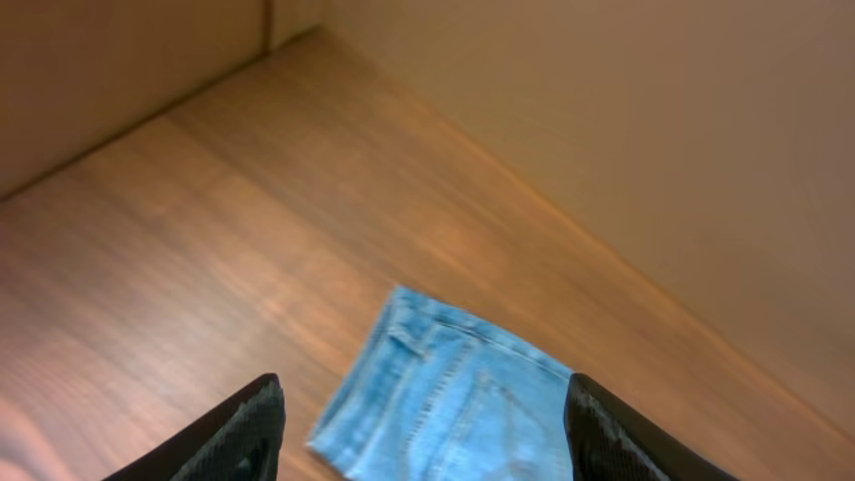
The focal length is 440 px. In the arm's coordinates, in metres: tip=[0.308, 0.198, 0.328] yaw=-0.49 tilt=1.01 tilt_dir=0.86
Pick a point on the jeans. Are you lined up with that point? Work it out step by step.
Jeans: at (446, 406)
Spot straight below the gripper: (299, 461)
Gap right in the image ≈ 0.140 m
Gap up in the image ≈ 0.053 m
Image right, in the arm's axes = (cos(yaw), sin(yaw)) = (cos(-0.49), sin(-0.49)) = (0.882, -0.471)
Image up, in the arm's axes = (-sin(yaw), cos(yaw)) = (0.471, 0.882)
Move = gap right * image right + gap up * image up = 0.140 * (0.882, -0.471) + 0.053 * (0.471, 0.882) = (0.148, -0.019) m
Goal = tip + move = (0.308, 0.198) + (0.148, -0.019) = (0.456, 0.179) m
Length of the move = sqrt(0.148^2 + (-0.019)^2) = 0.149 m
Lined up (within 0.02 m)? 0.149 >= 0.02, so no
